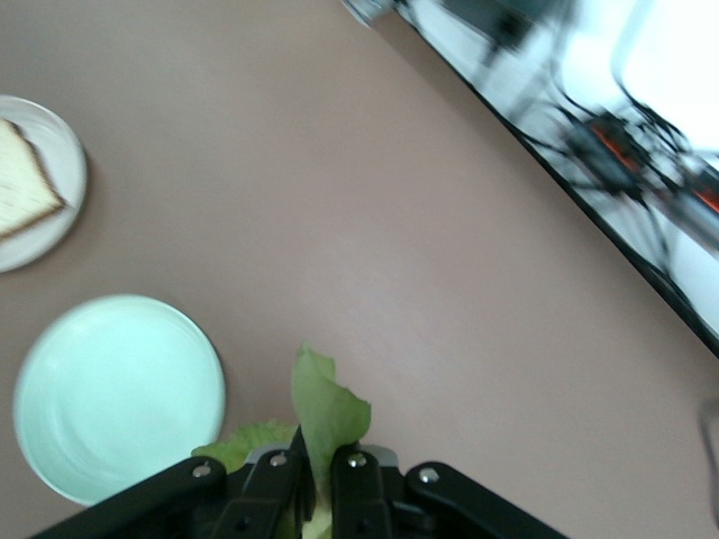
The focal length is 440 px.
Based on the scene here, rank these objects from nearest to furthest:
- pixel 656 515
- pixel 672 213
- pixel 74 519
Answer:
pixel 74 519 < pixel 656 515 < pixel 672 213

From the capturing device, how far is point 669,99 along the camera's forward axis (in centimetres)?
51.1

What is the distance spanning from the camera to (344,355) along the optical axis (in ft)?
1.490

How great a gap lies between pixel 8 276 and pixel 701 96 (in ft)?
2.675

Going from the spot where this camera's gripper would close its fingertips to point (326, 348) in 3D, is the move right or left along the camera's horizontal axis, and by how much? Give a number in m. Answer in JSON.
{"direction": "left", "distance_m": 0.027}

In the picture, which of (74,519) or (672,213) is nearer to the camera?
(74,519)

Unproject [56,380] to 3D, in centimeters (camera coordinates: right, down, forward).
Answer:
(-30.9, 11.0, 43.5)

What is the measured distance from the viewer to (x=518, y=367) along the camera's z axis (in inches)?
17.87

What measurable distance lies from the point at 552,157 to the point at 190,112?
0.420 metres

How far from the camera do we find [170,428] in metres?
0.432

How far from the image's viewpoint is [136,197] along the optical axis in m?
0.483

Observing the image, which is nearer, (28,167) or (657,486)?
(657,486)

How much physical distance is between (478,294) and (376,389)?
147 mm

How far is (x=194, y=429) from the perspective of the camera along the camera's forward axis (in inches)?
16.93

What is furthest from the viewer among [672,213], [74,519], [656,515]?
[672,213]

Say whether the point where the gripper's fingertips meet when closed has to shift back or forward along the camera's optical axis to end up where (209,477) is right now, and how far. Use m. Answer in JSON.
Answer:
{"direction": "back", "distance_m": 0.056}

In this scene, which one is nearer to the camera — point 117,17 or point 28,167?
point 28,167

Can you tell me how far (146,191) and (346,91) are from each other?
25.5 centimetres

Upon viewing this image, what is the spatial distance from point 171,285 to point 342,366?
202 millimetres

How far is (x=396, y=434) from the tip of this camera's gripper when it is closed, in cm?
29.9

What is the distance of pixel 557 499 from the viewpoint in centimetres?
43.1

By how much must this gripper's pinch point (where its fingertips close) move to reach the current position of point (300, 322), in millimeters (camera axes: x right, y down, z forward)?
(-54, -5, 296)

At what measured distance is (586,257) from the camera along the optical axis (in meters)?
0.477

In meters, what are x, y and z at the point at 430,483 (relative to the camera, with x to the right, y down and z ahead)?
(0.017, 0.052, 0.106)

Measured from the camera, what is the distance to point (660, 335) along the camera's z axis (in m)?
0.462

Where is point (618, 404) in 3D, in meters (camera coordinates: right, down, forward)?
(0.267, 0.139, 0.448)

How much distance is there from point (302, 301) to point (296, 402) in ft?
1.060
